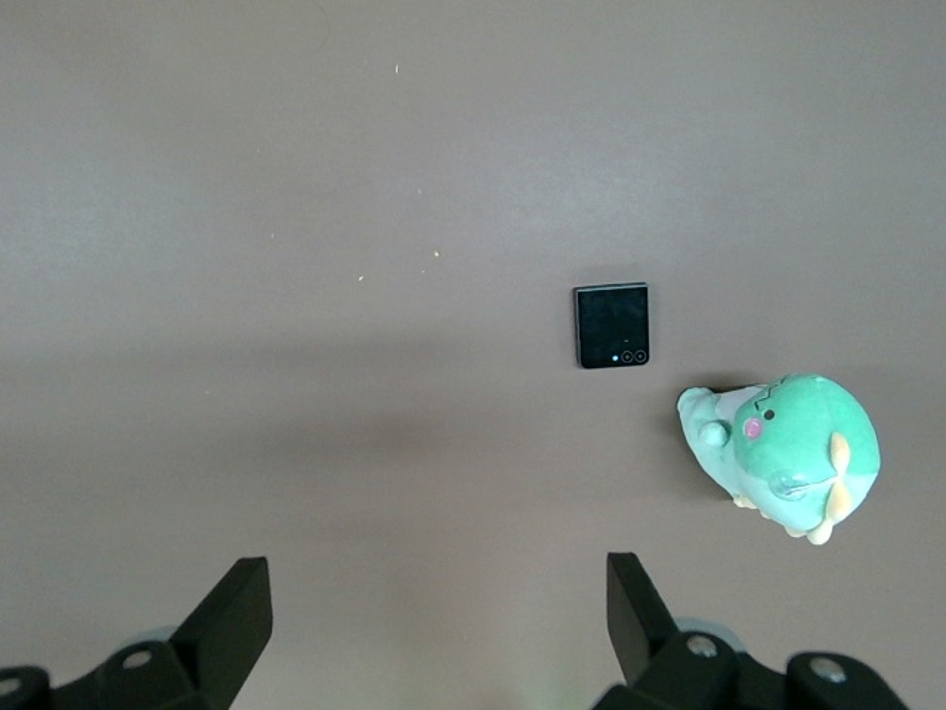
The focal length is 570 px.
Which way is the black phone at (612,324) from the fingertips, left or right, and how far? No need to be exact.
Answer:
right by 15 cm
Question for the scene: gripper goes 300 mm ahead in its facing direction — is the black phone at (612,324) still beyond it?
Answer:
yes
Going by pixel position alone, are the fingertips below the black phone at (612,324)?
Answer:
yes
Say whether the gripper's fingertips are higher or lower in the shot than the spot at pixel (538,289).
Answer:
lower
